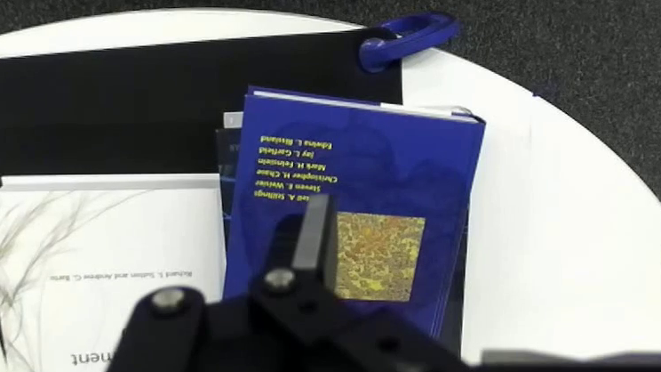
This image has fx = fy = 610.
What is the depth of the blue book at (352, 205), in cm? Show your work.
Physical size ≈ 18.3 cm
Endpoints: (235, 183), (464, 226)
Apparent size = √((464 - 235)² + (226 - 183)²) = 233 px
Distance from the camera = focal length · physical size / apparent size = 610 · 18.3 / 233 = 47.9 cm
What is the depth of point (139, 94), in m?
0.494
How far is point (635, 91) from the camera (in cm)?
138.5
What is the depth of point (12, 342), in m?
0.498
